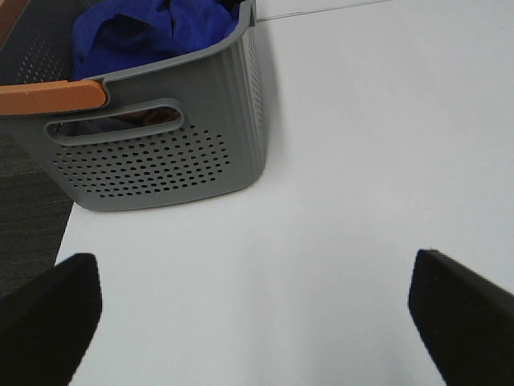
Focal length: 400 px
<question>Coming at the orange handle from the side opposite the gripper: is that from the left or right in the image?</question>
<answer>Left.</answer>
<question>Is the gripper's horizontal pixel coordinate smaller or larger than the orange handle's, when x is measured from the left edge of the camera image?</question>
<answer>Larger.</answer>
